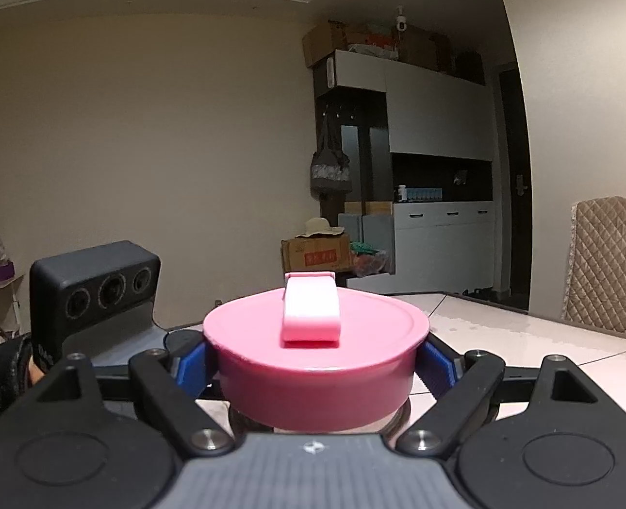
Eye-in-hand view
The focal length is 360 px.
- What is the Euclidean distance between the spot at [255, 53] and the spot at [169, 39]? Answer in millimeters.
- Just about 613 millimeters.
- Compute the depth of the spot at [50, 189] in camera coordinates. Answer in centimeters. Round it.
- Its depth is about 180 centimeters.
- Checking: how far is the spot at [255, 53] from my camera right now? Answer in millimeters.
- Approximately 2222 millimeters.
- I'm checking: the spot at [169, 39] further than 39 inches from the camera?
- Yep
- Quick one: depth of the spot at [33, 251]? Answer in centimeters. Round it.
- Roughly 179 centimeters from the viewpoint.
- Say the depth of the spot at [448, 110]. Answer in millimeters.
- I'd estimate 2496 millimeters.
